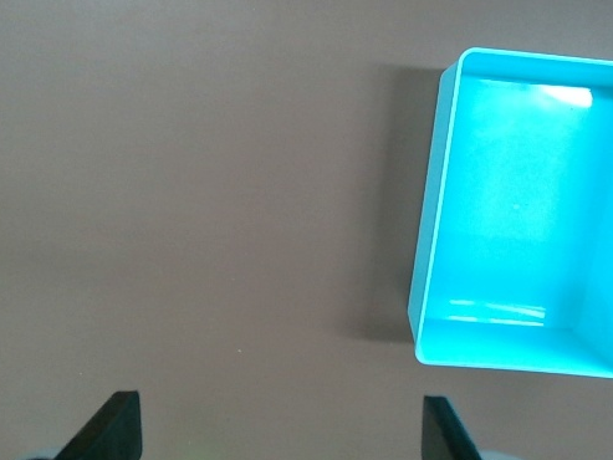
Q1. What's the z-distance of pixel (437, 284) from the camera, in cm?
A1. 58.8 centimeters or so.

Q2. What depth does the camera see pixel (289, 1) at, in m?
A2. 0.522 meters from the camera.

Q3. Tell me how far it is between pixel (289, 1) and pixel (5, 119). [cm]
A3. Close to 35.1 centimeters.

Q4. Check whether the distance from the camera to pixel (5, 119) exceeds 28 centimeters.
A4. Yes

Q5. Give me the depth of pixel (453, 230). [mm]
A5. Depth: 572 millimeters.

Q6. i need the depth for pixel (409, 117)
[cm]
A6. Pixel (409, 117) sits about 54.7 centimeters away.

